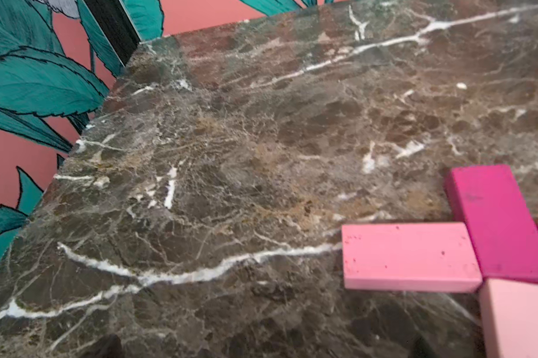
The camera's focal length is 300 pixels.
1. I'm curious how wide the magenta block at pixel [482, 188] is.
~3.3 centimeters
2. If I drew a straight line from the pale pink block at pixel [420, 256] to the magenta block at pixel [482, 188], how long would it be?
~5.3 centimeters
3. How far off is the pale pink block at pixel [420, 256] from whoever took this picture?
~14.6 centimeters
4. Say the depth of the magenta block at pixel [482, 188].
~15.9 centimeters
